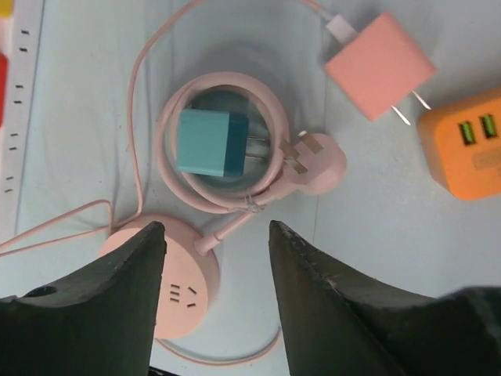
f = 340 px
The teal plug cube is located 8 centimeters from the end effector's fingertips.
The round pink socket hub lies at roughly 25 centimeters from the camera.
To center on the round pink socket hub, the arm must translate left.
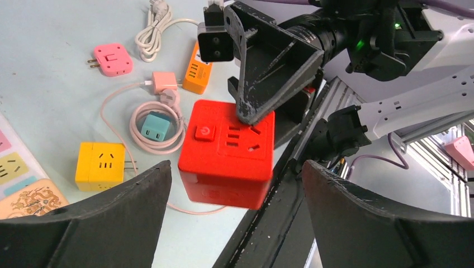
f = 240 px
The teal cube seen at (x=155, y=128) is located 30 centimeters from the end effector's fingertips.
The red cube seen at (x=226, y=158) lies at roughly 15 centimeters from the camera.
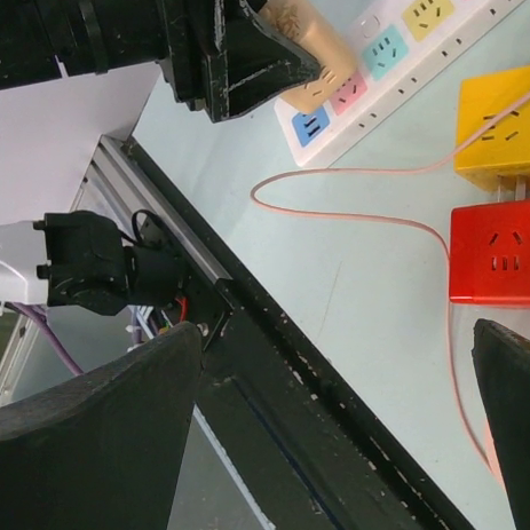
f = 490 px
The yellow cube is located 19 centimeters from the end effector's fingertips.
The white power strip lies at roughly 37 centimeters from the camera.
